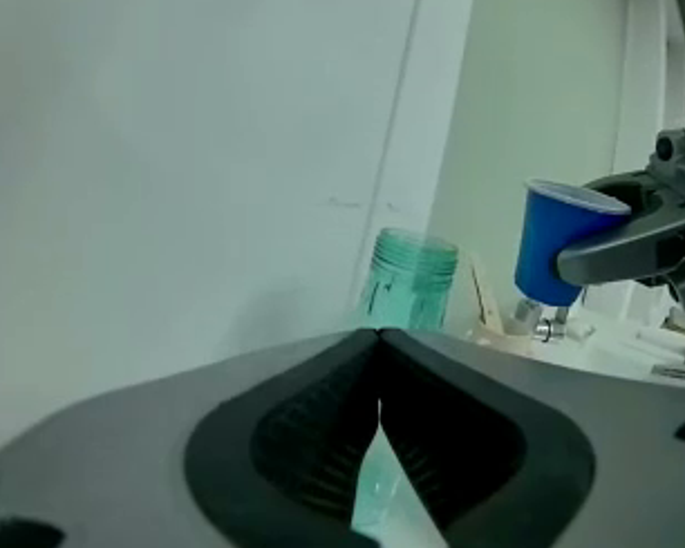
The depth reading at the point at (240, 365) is 93 millimetres.
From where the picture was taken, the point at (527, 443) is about 56 millimetres away.
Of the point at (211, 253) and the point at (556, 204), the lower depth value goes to the point at (556, 204).
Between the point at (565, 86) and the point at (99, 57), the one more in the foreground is the point at (99, 57).
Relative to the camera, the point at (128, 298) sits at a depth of 271 millimetres.
